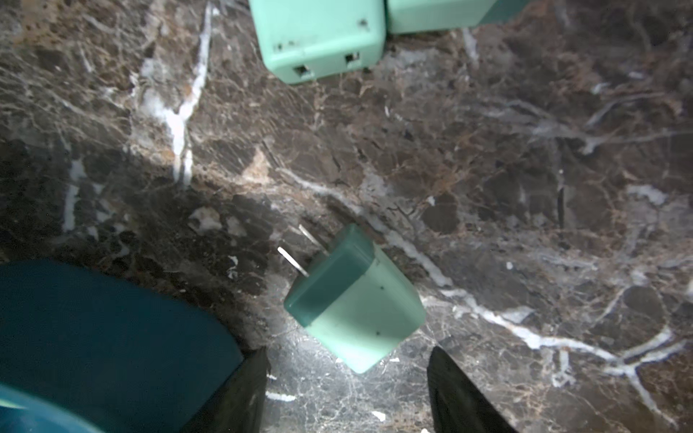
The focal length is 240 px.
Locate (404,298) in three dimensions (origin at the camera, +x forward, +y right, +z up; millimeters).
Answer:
(93, 24, -28)

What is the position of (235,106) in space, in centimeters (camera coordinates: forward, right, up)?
(10.5, -4.6, 4.6)

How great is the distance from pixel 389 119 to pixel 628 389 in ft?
0.566

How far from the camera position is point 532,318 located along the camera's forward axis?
117mm

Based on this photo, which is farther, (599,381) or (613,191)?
(599,381)

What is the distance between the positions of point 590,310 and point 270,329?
15.7 cm

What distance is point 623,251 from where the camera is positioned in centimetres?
10.6

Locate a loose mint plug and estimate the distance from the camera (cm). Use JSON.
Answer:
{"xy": [356, 299], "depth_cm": 9.4}

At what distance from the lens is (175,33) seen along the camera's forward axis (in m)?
0.100

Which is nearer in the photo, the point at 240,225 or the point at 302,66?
the point at 302,66

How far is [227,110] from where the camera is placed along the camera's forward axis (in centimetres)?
10.6

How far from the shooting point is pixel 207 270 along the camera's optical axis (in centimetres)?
12.5

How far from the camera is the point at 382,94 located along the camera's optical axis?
0.099 m

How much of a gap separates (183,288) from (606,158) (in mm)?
202

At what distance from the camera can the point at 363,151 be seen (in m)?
0.105

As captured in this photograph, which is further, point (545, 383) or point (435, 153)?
point (545, 383)

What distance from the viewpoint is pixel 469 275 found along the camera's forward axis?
11.4 cm

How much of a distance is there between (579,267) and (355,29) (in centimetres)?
13.1
